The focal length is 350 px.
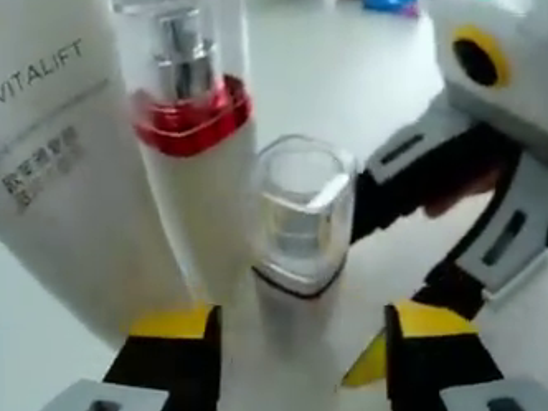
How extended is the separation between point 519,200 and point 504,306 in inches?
4.20

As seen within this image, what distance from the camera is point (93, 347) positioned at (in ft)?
0.575

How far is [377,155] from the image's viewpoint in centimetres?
17.7

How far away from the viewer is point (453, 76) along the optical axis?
0.135 m

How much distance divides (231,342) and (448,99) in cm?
17.2

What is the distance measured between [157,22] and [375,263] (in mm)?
188

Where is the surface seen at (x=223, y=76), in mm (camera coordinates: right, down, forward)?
(-17, -43, 112)

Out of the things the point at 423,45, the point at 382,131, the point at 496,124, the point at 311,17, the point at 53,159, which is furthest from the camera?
the point at 311,17

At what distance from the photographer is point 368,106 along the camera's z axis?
357mm

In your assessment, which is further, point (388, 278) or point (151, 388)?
point (388, 278)

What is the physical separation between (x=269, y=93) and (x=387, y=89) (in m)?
0.140

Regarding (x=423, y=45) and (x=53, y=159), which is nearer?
(x=53, y=159)

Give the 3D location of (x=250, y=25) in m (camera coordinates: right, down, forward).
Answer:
(-0.046, -0.322, 0.574)

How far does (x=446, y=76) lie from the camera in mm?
142

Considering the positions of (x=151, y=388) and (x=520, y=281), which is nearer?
(x=151, y=388)

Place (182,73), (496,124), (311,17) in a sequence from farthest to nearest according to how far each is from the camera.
(311,17)
(496,124)
(182,73)

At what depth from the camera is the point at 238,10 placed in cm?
64.8

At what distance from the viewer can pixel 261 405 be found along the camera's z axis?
157mm

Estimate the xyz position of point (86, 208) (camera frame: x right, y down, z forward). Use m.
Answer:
(-0.047, 0.002, 0.079)

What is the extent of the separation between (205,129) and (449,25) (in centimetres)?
10.1

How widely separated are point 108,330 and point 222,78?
93 mm

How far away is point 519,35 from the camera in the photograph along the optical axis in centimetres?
8.5

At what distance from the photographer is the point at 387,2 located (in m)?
0.631
